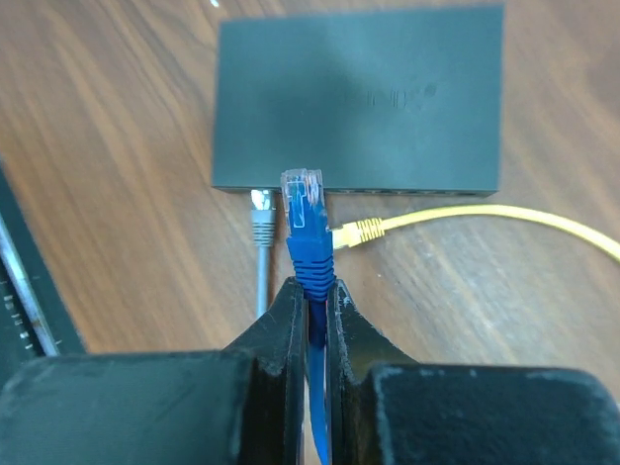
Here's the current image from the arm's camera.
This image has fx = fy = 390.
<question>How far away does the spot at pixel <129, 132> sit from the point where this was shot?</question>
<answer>26.8cm</answer>
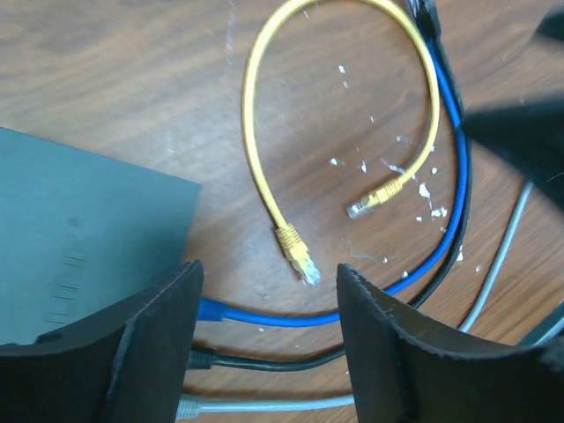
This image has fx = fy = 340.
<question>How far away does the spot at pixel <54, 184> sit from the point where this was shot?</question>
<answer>16.5cm</answer>
